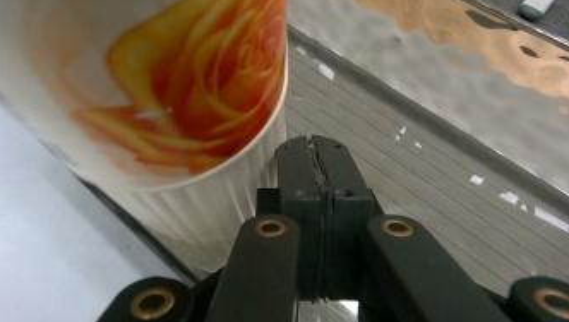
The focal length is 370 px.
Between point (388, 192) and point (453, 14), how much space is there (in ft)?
0.293

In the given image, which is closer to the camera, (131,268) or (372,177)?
(131,268)

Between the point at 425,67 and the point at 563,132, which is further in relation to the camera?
the point at 425,67

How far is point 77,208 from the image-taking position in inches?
7.47

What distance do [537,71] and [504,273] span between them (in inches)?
3.65

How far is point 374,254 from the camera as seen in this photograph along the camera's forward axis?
68 millimetres

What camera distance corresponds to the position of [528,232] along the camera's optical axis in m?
0.185

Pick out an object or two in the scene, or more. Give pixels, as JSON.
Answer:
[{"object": "bottle", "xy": [146, 60]}]

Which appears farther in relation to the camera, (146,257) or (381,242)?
(146,257)

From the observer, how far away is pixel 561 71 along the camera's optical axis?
0.149 m

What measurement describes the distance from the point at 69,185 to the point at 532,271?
9.20 inches

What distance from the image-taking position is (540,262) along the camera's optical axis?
179mm

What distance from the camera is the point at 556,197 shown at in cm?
19.2

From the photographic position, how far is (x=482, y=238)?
0.184 meters

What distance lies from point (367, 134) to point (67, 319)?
0.173 meters

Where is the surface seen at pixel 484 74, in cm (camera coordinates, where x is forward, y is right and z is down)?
(17.4, 9.3, -4.1)

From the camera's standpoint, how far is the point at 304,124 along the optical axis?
0.211 m

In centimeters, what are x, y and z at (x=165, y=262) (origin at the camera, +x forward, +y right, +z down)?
(17.8, -5.7, 4.8)
